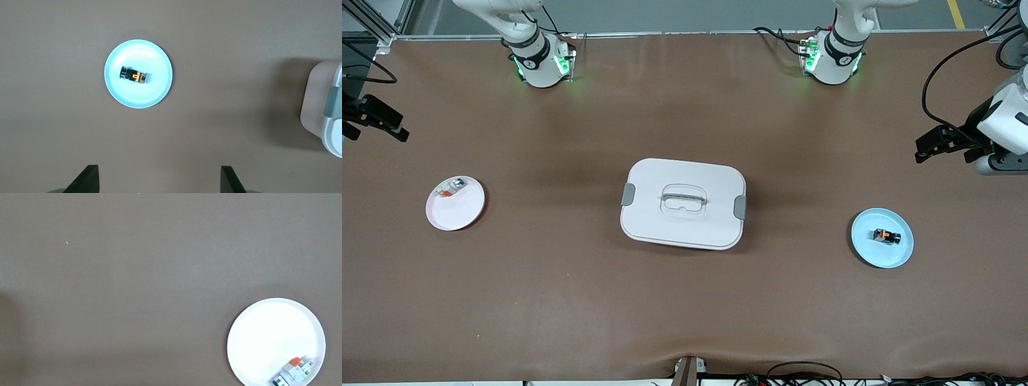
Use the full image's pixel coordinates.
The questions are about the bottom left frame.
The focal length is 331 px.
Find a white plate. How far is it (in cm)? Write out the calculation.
Pixel: (267, 337)
Edge pixels: (226, 347), (325, 347)
Size in the image = 325 − 226 = 99 px
Actual size ≈ 18.7 cm
Depth = focal length × actual size / size in the image = 331 × 18.7 / 99 = 62.5 cm
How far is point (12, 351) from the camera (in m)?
0.650
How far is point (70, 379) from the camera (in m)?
0.651
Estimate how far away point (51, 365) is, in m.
0.650
